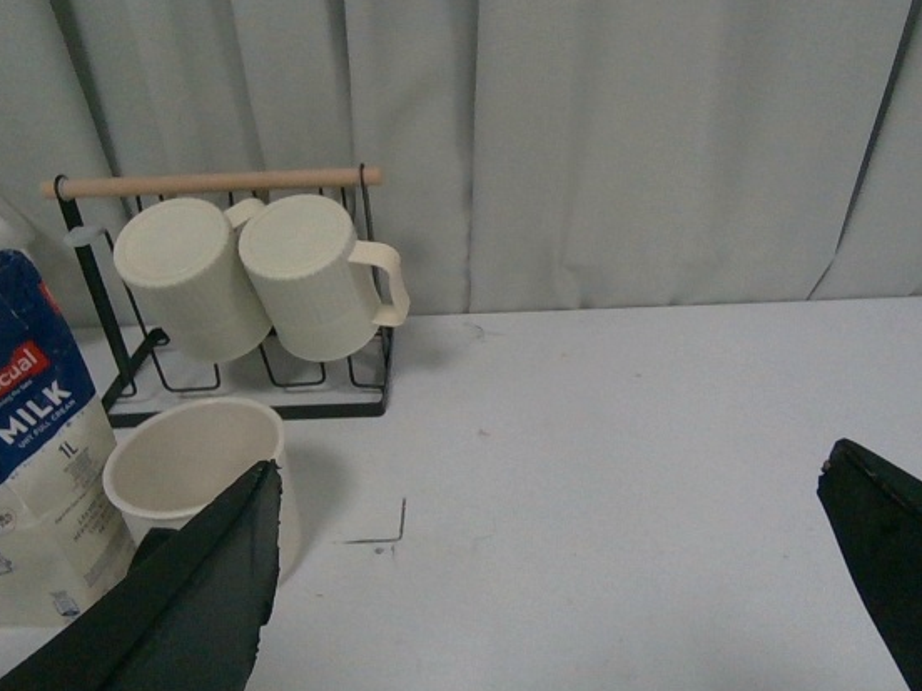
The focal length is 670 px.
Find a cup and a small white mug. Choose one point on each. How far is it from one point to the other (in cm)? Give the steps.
Cup: at (308, 264), depth ~ 41.5 cm
Small white mug: at (174, 252), depth ~ 41.9 cm
Offset in the image plane ~ 8.6 cm
Depth offset = 41.9 - 41.5 = 0.4 cm
Distance = sqrt(offset in the image plane**2 + depth offset**2) = sqrt(8.6**2 + 0.4**2) = 8.6 cm
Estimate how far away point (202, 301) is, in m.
0.431
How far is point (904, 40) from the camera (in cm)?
50.0
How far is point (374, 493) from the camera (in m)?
0.445
